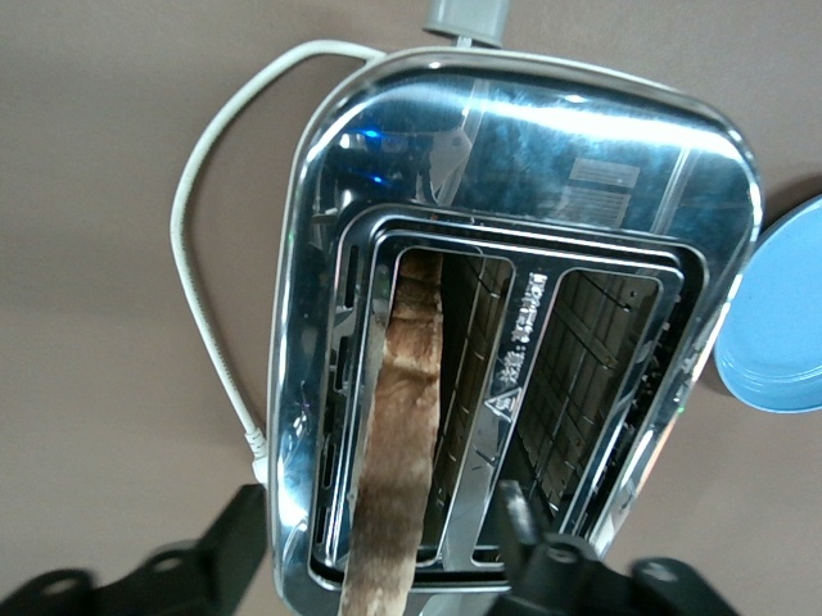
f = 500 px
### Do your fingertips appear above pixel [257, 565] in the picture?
yes

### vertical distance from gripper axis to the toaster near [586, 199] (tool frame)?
9.7 centimetres up

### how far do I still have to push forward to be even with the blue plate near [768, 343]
24.1 centimetres

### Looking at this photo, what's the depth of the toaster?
14.2 centimetres

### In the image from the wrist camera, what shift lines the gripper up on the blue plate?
29.9 centimetres to the right / 1.7 centimetres up

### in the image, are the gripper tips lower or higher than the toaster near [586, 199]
lower

